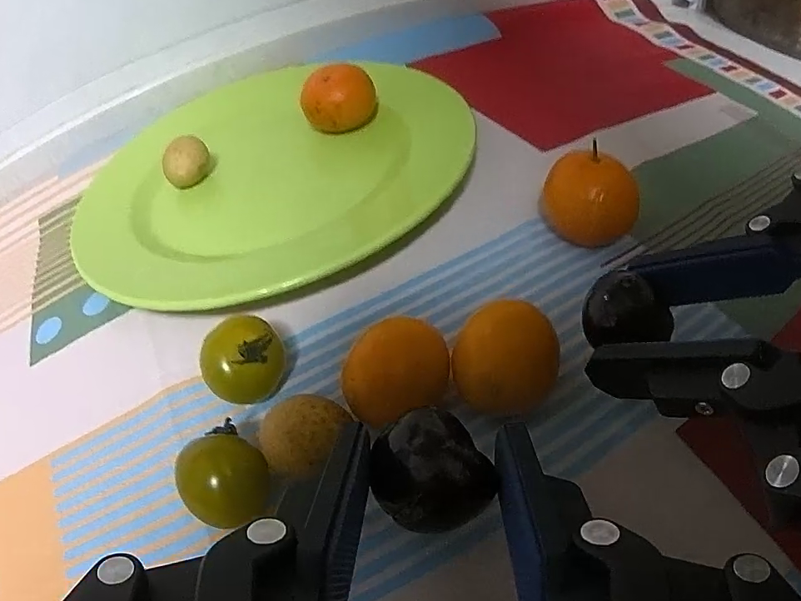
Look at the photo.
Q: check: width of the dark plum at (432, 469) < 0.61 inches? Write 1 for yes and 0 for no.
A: 0
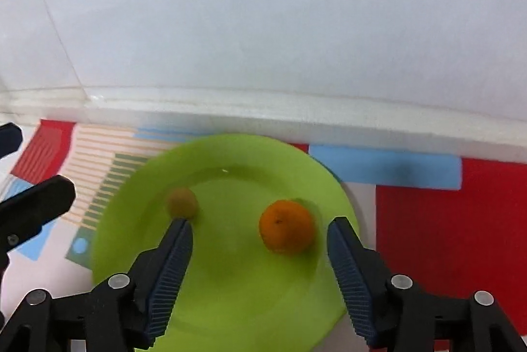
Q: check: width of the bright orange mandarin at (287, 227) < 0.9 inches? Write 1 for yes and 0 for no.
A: 0
